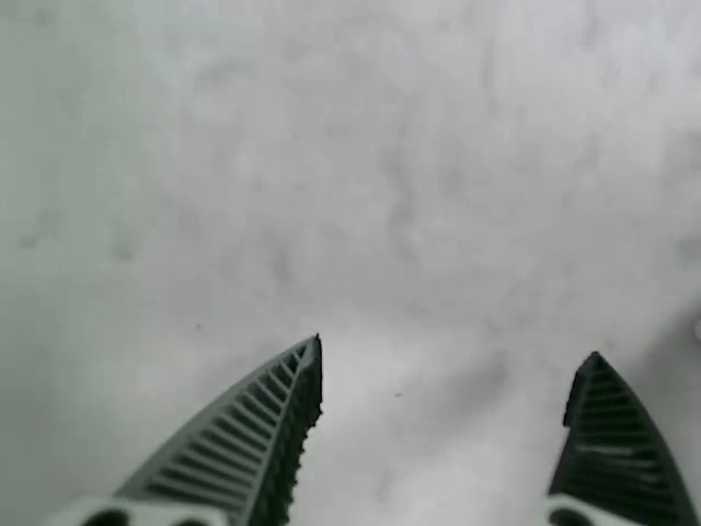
Tell me the distance between the camera and the spot at pixel x=72, y=86. Give it in millimetres.
It's roughly 132 mm from the lens.
camera to the spot at pixel x=267, y=178 distance pls
Give it in millimetres.
134 mm.
camera to the spot at pixel x=127, y=236 distance pls
Give it in millimetres.
139 mm, roughly.
